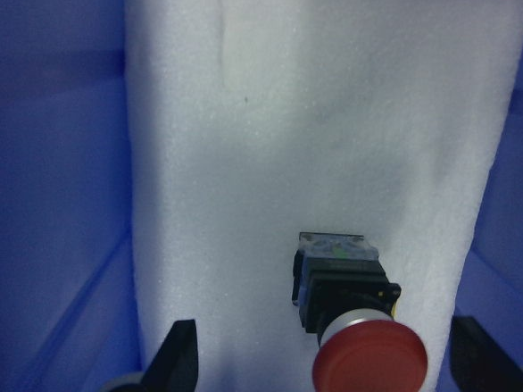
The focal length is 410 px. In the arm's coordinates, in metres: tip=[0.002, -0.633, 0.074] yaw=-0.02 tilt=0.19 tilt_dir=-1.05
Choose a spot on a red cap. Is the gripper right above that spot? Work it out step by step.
Red cap: at (368, 360)
Spot straight below the gripper: (320, 327)
Gap right in the picture ≈ 0.010 m
Gap up in the picture ≈ 0.008 m, ignoring height (the point only appears below the landing spot because of the viewpoint)
Picture right, in the arm's axes = (cos(yaw), sin(yaw)) = (cos(-0.02), sin(-0.02)) = (1.000, -0.020)
Picture up, in the arm's axes = (-sin(yaw), cos(yaw)) = (0.020, 1.000)
Move = gap right × picture right + gap up × picture up = 0.010 × (1.000, -0.020) + 0.008 × (0.020, 1.000) = (0.010, 0.008) m
Target = tip + move = (0.002, -0.633) + (0.010, 0.008) = (0.012, -0.625) m
Distance to move = √(0.010² + 0.008²) = 0.013 m
Lined up (within 0.02 m)? 0.013 < 0.02, so yes
